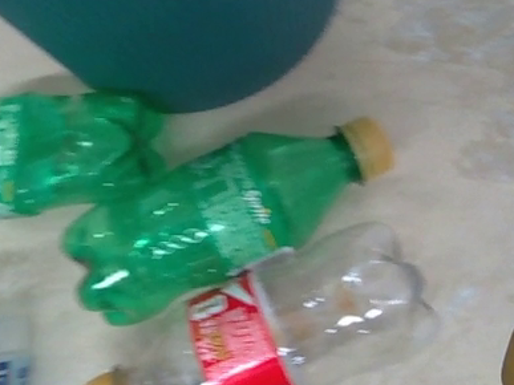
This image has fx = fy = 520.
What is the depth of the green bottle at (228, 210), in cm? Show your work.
Actual span ≈ 15.4 cm
Endpoints: (84, 279), (385, 137)
Span in the image = sqrt((385 - 84)^2 + (279 - 137)^2) = 333 px
Distance = focal length * actual span / span in the image = 520 * 15.4 / 333 = 24.0 cm
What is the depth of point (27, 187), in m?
0.273
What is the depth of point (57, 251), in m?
0.298
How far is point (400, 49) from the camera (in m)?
0.304
